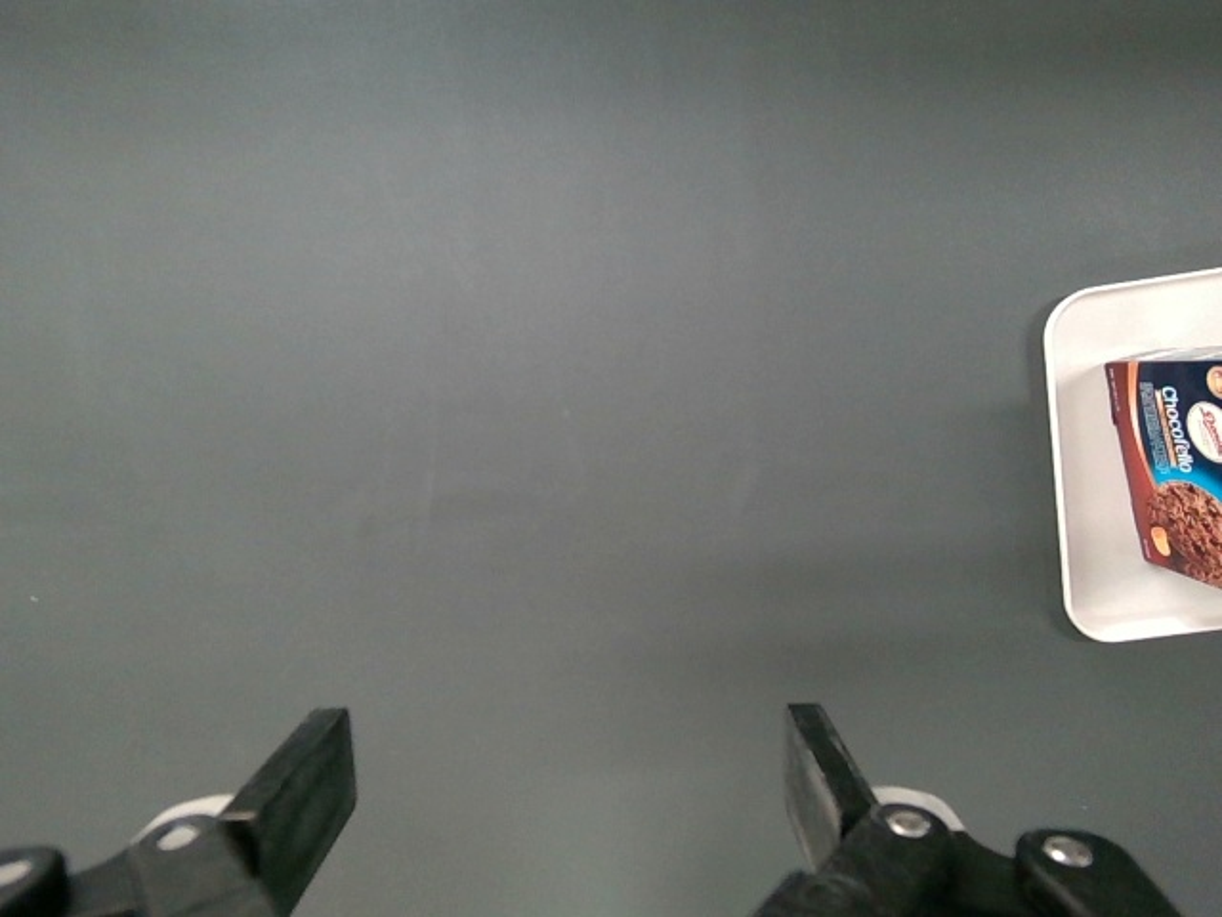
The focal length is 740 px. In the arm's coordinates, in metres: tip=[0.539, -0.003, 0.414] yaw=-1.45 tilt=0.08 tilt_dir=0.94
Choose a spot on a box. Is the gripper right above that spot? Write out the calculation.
Box: at (1165, 392)
Going straight down, the gripper lands at: (625, 490)
Gap right in the picture: about 0.315 m
Gap up in the picture: about 0.064 m
Picture right, in the arm's axes = (cos(yaw), sin(yaw)) = (cos(-1.45), sin(-1.45)) = (0.121, -0.993)
Picture up, in the arm's axes = (-sin(yaw), cos(yaw)) = (0.993, 0.121)
Move = gap right * picture right + gap up * picture up = 0.315 * (0.121, -0.993) + 0.064 * (0.993, 0.121) = (0.102, -0.305) m
Goal = tip + move = (0.539, -0.003) + (0.102, -0.305) = (0.641, -0.308) m
Distance to move = sqrt(0.102^2 + (-0.305)^2) = 0.322 m
Lined up (within 0.02 m)? 0.322 >= 0.02, so no
